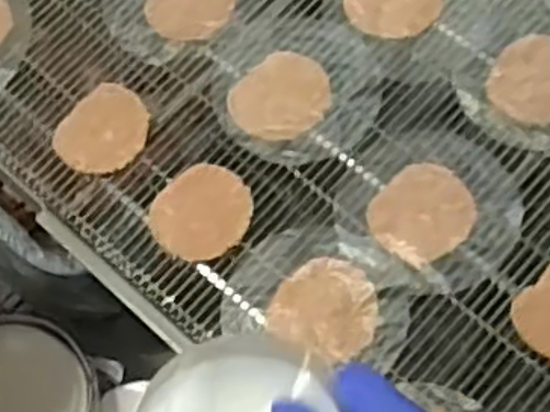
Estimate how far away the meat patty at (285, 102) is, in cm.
65.1
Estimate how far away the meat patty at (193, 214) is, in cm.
62.5
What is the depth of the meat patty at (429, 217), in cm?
61.0
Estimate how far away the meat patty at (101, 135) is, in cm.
65.6
